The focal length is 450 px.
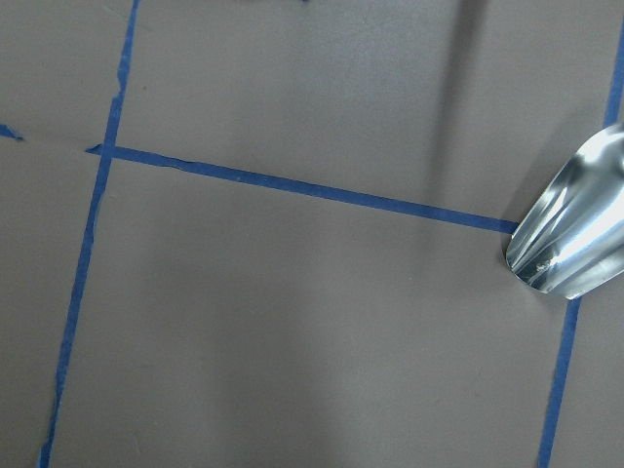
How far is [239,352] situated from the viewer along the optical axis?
1.225ft

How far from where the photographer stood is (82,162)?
0.380m

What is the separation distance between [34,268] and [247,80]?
240mm

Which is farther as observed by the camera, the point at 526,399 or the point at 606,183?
the point at 526,399

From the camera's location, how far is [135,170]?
37.8cm

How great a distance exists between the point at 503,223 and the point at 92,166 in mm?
345

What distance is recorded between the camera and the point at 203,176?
37.6 centimetres

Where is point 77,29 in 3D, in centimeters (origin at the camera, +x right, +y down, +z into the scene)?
(-20.0, -17.2, 38.1)

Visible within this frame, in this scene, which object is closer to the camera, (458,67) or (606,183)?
(606,183)

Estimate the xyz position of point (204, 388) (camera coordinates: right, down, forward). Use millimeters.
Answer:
(-90, 130, 374)

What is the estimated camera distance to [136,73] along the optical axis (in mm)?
379

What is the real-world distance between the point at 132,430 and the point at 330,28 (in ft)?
1.224

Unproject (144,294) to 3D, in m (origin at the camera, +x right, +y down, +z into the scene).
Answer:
(-0.141, 0.052, 0.377)

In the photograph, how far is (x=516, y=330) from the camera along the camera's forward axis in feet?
1.200

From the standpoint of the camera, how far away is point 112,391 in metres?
0.377

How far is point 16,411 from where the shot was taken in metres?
0.379

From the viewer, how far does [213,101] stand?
377 mm

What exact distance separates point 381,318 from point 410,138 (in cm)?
14.9

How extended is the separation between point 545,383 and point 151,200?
14.03 inches

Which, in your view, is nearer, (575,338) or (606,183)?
(606,183)

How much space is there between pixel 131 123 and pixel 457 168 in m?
0.274
